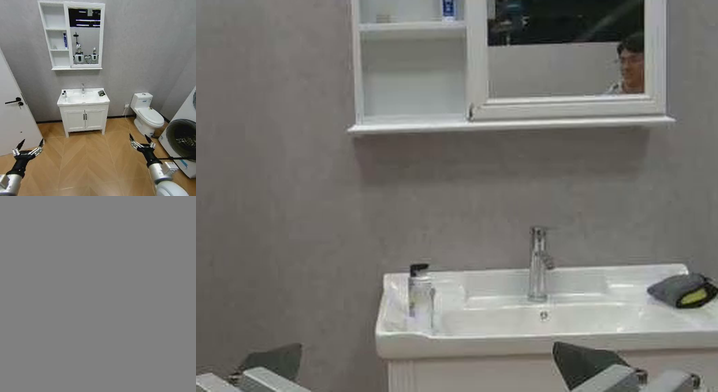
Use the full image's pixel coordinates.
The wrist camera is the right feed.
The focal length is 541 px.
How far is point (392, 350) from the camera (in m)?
0.981
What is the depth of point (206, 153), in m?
1.411
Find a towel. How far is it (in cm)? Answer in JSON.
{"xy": [684, 291], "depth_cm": 123.1}
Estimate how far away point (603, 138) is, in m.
1.403
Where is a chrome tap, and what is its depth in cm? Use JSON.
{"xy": [542, 261], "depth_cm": 134.4}
